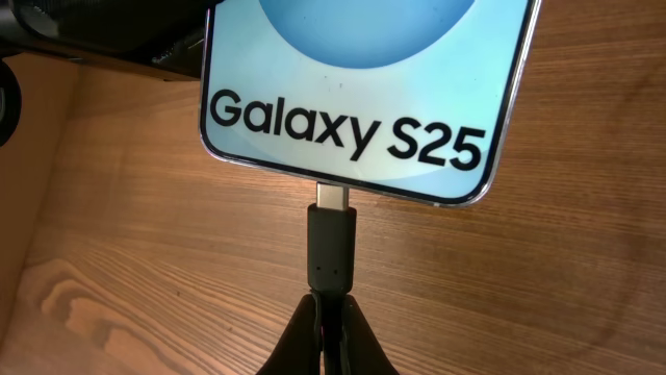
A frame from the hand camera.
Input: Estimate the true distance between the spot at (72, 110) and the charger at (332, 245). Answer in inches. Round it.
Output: 34 inches
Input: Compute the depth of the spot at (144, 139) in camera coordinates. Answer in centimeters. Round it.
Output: 56 centimeters
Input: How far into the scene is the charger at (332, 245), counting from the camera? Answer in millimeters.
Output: 86 millimeters
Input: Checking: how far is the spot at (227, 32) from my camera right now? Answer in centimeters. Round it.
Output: 8 centimeters
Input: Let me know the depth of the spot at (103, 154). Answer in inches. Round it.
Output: 24 inches
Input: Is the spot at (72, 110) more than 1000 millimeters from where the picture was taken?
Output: No
